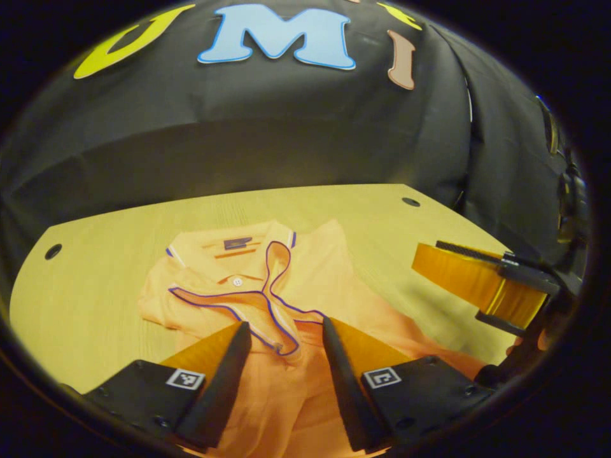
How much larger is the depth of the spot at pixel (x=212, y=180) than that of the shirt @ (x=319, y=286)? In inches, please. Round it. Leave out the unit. 8
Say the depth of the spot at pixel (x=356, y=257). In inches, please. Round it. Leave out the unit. 11
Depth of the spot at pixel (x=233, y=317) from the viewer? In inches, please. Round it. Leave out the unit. 6
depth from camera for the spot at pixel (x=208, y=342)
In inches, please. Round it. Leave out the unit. 4
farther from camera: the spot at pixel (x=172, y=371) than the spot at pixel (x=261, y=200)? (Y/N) N
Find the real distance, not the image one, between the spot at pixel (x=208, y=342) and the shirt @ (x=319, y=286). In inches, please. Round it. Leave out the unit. 6
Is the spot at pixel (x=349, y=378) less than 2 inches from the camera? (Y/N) N
